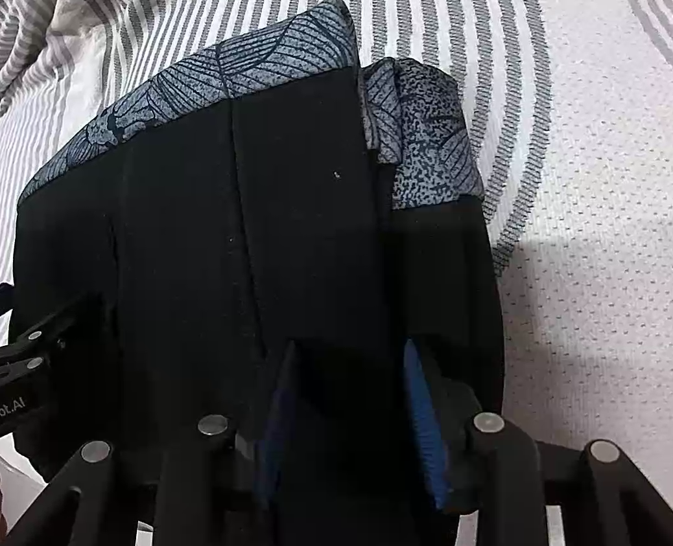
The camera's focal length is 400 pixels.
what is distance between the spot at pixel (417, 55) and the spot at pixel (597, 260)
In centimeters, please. 12.6
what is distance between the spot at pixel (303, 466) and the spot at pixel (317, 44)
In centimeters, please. 13.1
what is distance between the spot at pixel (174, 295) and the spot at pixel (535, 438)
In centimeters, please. 15.0
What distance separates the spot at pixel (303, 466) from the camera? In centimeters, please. 11.3
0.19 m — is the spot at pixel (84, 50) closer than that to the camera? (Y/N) N
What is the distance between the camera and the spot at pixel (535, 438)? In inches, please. 5.5
